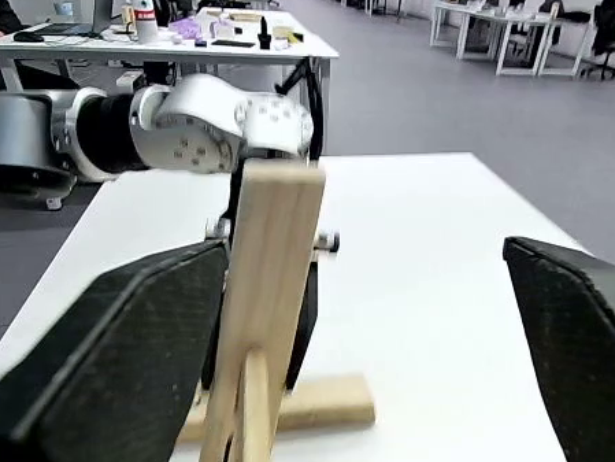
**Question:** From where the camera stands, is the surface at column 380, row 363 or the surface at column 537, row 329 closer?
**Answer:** the surface at column 537, row 329

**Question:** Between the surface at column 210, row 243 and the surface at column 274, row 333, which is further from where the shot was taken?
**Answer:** the surface at column 274, row 333

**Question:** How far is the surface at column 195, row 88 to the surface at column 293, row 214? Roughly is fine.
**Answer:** 0.16 m

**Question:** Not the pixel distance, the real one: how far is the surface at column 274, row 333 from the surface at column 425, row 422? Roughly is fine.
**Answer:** 0.20 m

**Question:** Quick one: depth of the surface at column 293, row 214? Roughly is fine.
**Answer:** 0.19 m

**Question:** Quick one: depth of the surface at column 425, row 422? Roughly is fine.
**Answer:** 0.34 m

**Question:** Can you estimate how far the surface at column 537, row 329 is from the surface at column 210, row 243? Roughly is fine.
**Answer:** 0.07 m

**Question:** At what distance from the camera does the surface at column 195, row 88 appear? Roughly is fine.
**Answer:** 0.30 m

